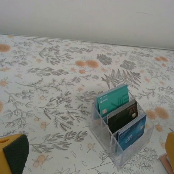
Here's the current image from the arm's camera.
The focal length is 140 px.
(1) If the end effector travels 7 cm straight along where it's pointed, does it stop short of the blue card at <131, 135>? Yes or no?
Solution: yes
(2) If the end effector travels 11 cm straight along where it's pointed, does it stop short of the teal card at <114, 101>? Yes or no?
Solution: yes
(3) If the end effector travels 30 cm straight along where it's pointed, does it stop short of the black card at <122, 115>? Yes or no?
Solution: no
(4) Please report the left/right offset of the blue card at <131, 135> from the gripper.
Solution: right: 71 mm
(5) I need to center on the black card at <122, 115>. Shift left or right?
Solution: right
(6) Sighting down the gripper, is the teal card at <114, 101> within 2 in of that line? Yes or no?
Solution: no
